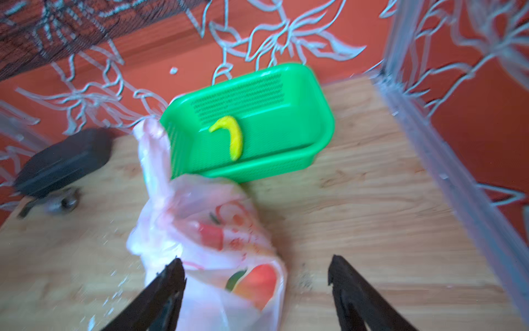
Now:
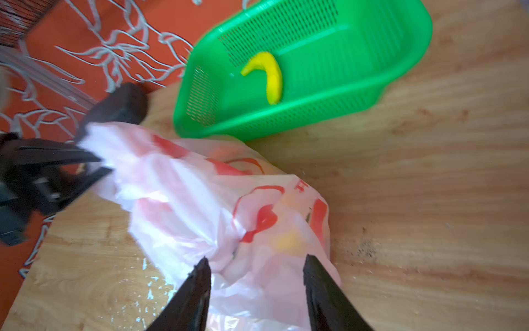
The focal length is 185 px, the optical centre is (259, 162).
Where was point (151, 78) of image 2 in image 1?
[118, 124]
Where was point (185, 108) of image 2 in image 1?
hidden
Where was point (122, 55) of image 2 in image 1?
[91, 102]
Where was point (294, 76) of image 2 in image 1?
[252, 137]
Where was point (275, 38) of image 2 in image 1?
[236, 107]
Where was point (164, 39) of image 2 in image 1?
[138, 94]
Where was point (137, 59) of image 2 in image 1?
[106, 108]
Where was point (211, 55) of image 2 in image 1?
[182, 114]
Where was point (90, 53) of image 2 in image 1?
[55, 98]
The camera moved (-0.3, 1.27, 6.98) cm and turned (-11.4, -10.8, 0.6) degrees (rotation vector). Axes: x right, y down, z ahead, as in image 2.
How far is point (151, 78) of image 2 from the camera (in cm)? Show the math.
In image 1: (118, 124)
Lens distortion: small, but non-square pixels can throw off triangulation
Estimated depth: about 62.8 cm
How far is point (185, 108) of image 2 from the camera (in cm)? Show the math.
In image 1: hidden, so can't triangulate
Estimated depth: about 35.7 cm
